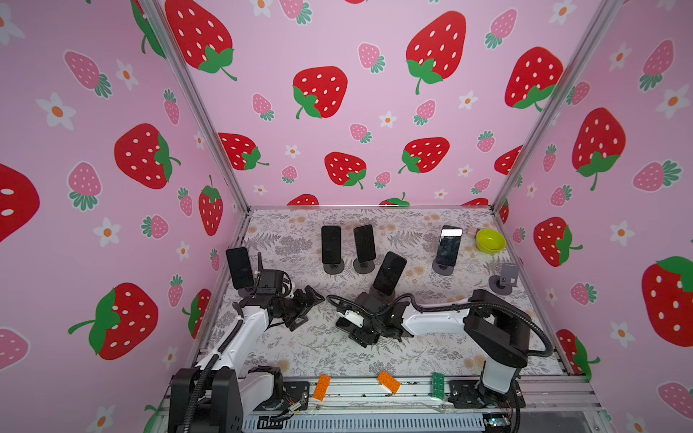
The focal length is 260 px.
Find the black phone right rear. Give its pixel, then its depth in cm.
(450, 239), 96.2 cm
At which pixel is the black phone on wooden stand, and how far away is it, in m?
(386, 278), 1.022 m
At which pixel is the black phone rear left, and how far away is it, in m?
(331, 241), 0.952 m
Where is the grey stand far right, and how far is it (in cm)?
(509, 278), 92.6 cm
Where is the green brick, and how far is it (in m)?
(438, 379), 0.768 m
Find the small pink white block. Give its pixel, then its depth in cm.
(471, 231), 112.0 cm
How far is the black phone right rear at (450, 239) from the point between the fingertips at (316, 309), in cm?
53.5
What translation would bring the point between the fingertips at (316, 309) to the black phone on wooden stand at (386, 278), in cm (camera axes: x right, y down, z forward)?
24.8, -7.1, 17.0
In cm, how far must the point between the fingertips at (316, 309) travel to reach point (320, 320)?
7.1
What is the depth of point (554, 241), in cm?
90.6
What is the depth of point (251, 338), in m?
0.535
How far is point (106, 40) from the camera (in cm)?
68.1
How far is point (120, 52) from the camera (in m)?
0.680
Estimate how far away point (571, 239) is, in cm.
83.5
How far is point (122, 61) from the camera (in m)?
0.616
